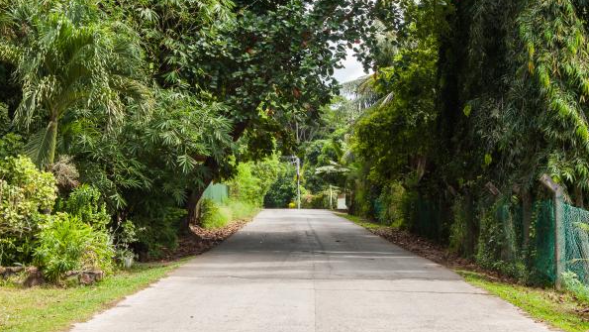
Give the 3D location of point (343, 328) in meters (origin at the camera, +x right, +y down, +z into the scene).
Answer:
(0.58, 1.90, 8.98)

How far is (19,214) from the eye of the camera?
1319cm

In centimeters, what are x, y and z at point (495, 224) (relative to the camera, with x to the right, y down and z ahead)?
(416, 121, 1593)

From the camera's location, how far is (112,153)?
50.9 ft

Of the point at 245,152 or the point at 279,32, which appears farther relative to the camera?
the point at 245,152

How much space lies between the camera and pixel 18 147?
46.5 feet

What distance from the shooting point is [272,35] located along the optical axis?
18.7m

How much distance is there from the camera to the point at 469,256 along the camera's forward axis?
18420 millimetres

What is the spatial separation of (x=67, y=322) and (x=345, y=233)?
2110 centimetres

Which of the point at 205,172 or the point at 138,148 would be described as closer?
the point at 138,148

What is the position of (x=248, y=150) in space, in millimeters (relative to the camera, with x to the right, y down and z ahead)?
(-1640, -570, 27305)

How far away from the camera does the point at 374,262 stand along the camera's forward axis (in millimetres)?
17690

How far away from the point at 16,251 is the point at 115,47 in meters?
4.53

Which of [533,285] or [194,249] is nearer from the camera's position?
[533,285]

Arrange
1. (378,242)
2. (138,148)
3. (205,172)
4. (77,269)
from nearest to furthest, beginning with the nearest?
1. (77,269)
2. (138,148)
3. (205,172)
4. (378,242)

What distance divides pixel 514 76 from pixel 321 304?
689 centimetres

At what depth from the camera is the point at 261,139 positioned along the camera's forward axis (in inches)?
1062

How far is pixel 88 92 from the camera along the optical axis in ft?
46.8

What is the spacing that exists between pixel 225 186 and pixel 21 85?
2837cm

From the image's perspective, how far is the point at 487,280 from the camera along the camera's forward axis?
46.7 feet

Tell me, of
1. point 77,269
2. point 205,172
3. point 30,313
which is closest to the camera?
point 30,313

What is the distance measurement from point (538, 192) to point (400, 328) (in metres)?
6.41

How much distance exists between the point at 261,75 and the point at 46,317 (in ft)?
34.8
